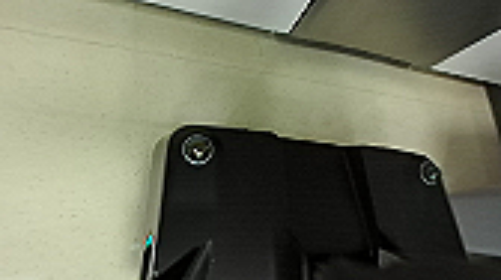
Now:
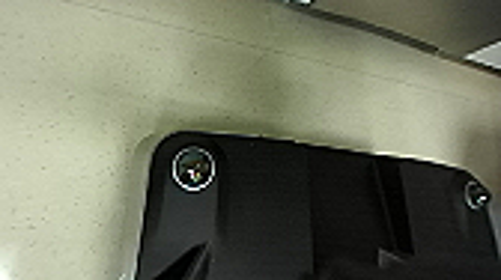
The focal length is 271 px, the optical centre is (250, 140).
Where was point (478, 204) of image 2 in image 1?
[432, 180]
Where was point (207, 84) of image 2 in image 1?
[209, 101]
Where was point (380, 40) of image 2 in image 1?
[357, 60]
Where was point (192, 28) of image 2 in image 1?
[196, 58]
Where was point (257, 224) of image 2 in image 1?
[246, 190]
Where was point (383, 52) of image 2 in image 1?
[360, 68]
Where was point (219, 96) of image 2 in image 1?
[219, 110]
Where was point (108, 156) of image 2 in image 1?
[133, 159]
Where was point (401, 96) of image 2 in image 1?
[379, 105]
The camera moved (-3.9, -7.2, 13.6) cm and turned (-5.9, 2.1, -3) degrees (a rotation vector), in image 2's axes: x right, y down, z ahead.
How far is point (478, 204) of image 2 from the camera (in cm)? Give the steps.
In image 1: (432, 180)
Lens distortion: small
Corrected for the turn = (432, 180) rotated by (5.9, -2.1, 3) degrees = (414, 160)
Disparity in x = 414 - 478 = -64 px
Pixels from centre = 414 - 250 = 164 px
Depth = (focal length * move right - pixels from centre * move ahead) / disparity = (271 * (-3.9) - 164 * 13.6) / (-64) = (-1056.9 - 2230.4) / (-64) = -3287.3 / (-64) = 51.4 cm
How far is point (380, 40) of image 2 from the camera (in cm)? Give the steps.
In image 1: (357, 60)
Lens distortion: small
Corrected for the turn = (357, 60) rotated by (5.9, -2.1, 3) degrees = (354, 36)
Disparity in x = 354 - 380 = -26 px
Pixels from centre = 354 - 250 = 104 px
Depth = (focal length * move right - pixels from centre * move ahead) / disparity = (271 * (-3.9) - 104 * 13.6) / (-26) = (-1056.9 - 1414.4) / (-26) = -2471.3 / (-26) = 95.1 cm
